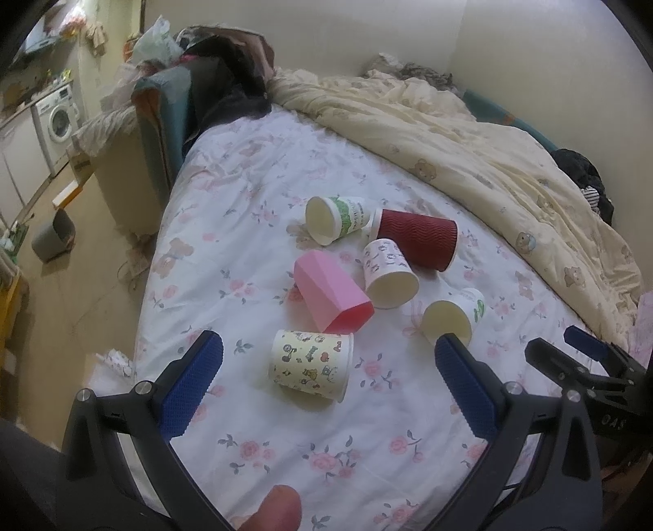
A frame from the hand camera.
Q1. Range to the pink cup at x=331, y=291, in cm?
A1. 25.4 cm

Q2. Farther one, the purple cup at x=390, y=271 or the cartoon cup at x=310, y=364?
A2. the purple cup

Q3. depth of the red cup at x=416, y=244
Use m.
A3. 0.344 m

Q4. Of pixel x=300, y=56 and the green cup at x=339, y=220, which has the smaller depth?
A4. the green cup at x=339, y=220

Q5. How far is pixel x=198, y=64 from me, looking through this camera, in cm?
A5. 45.9 cm

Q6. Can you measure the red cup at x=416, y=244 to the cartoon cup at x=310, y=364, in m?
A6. 0.230 m

